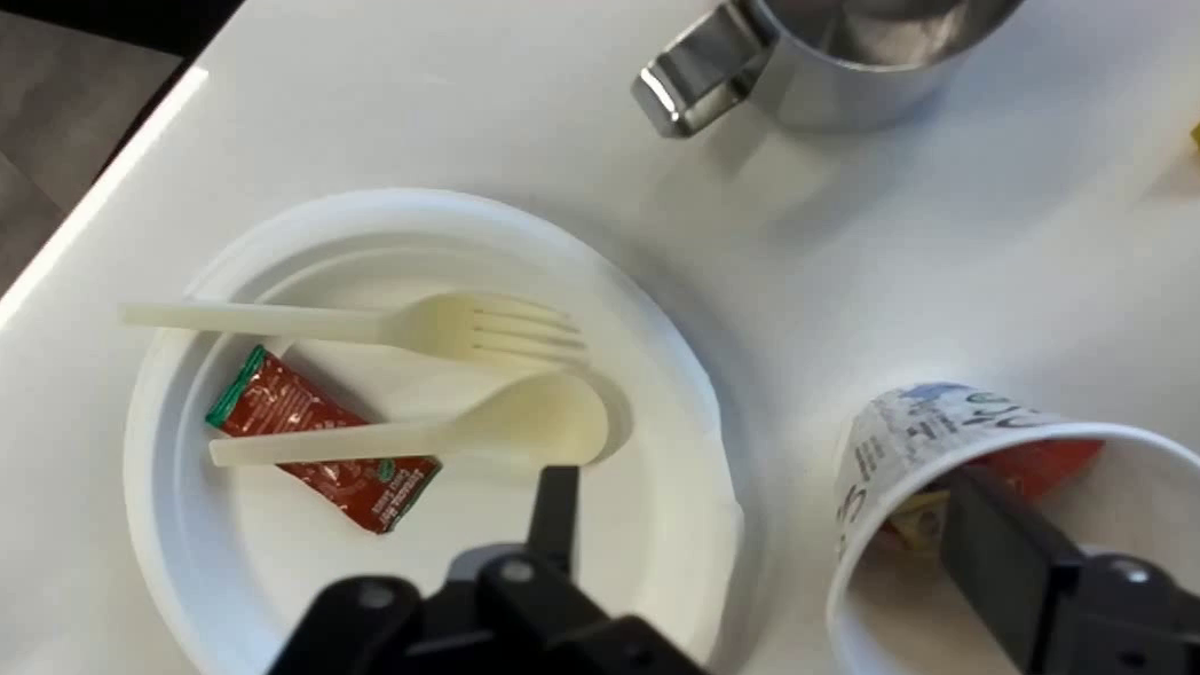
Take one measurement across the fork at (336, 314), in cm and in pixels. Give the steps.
Physical span: about 13.4 cm
Edges: (182, 302), (580, 335)
Span in the image = sqrt((580 - 182)^2 + (335 - 302)^2) = 399 px
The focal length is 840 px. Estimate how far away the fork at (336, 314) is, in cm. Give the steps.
Distance = focal length * physical span / span in the image = 840 * 13.4 / 399 = 28.2 cm
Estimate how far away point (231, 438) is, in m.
0.304
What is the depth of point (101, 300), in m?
0.312
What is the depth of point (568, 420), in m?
0.290
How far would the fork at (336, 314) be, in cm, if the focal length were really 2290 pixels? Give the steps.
Distance = focal length * physical span / span in the image = 2290 * 13.4 / 399 = 76.9 cm
